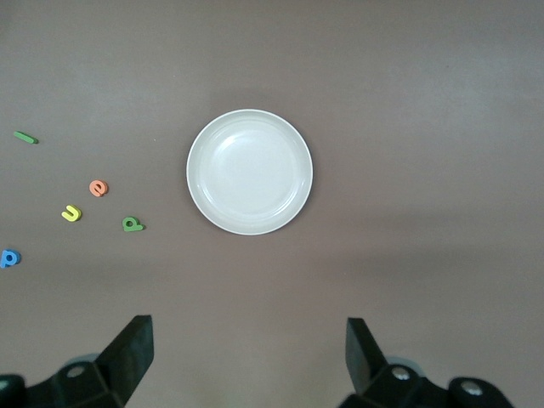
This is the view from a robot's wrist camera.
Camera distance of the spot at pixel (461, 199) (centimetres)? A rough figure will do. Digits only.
55

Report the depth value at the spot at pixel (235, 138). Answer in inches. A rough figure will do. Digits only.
21

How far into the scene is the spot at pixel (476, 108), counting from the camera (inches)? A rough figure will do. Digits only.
21

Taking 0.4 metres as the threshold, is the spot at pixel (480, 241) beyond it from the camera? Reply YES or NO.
YES

